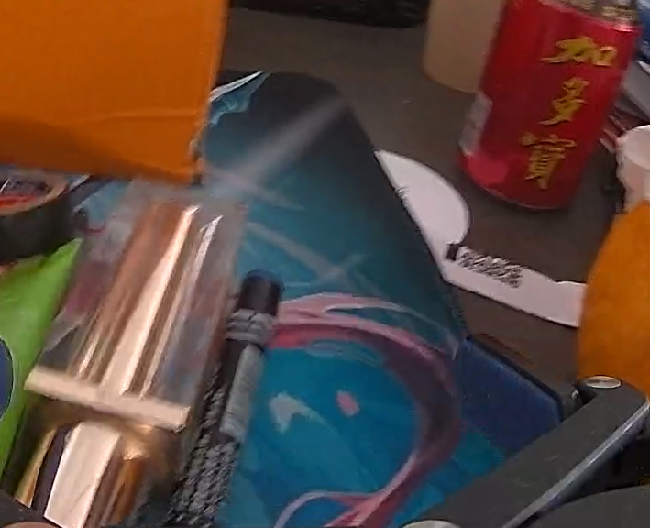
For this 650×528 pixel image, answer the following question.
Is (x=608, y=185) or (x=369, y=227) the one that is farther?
(x=608, y=185)

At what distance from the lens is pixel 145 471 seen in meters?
0.151

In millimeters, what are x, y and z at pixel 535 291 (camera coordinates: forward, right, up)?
(274, 87, -12)

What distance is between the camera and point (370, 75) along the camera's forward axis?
40.6 centimetres

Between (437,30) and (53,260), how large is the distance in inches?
11.64

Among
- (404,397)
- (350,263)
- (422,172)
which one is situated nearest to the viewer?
(404,397)

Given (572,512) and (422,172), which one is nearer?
(572,512)

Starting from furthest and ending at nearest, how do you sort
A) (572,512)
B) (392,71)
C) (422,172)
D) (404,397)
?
(392,71), (422,172), (404,397), (572,512)

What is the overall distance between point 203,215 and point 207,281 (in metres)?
0.030

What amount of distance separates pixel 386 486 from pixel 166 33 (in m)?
0.170

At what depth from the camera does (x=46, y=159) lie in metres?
0.260

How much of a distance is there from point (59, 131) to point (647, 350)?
0.222 metres

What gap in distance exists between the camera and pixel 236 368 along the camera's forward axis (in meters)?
0.191

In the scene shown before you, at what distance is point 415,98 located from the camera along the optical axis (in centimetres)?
39.2

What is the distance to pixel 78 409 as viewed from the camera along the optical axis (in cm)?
15.1

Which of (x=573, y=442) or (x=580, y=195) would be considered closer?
(x=573, y=442)

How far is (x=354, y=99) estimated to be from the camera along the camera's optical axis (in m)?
0.373

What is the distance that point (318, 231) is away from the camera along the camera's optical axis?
0.892ft

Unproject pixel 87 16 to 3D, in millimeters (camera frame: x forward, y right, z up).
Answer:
(222, -83, 88)

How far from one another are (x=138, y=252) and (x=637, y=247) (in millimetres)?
147

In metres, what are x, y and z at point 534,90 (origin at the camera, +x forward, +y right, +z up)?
(0.281, 0.092, 0.072)

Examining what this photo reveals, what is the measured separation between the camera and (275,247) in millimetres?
259

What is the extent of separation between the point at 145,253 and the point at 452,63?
278 millimetres
